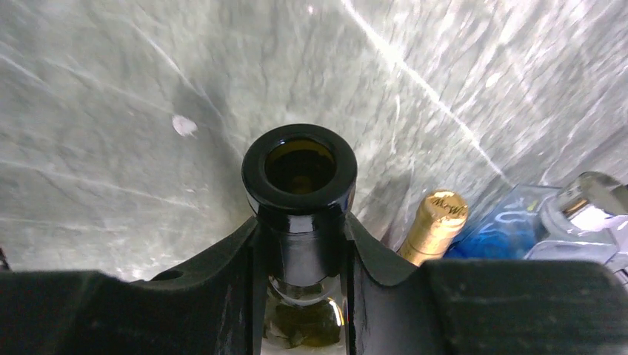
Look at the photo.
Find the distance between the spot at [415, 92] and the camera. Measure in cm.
The spot at [415, 92] sits about 16.3 centimetres away.
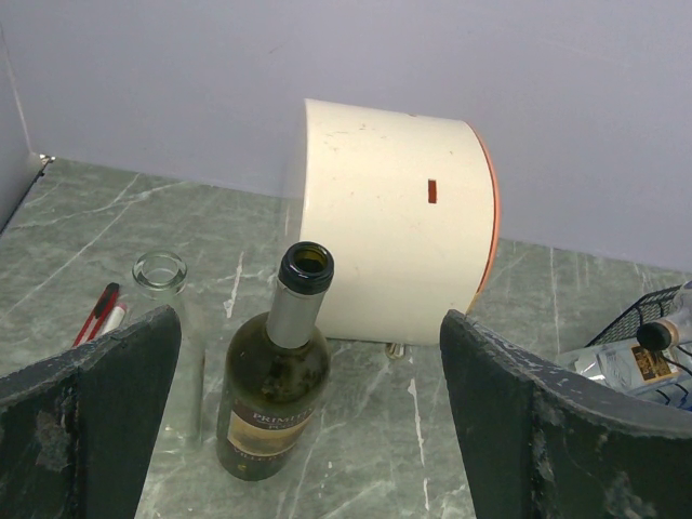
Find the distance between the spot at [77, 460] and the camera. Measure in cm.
The spot at [77, 460] sits about 8.6 centimetres away.
